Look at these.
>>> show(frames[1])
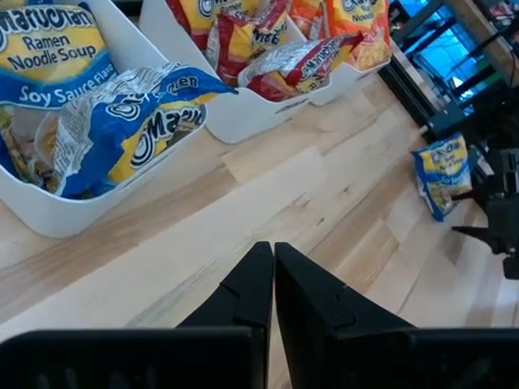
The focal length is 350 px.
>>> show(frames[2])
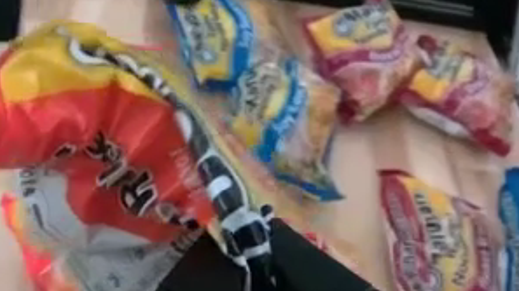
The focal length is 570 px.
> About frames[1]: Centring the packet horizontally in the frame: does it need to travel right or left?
Left
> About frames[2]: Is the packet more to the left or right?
Right
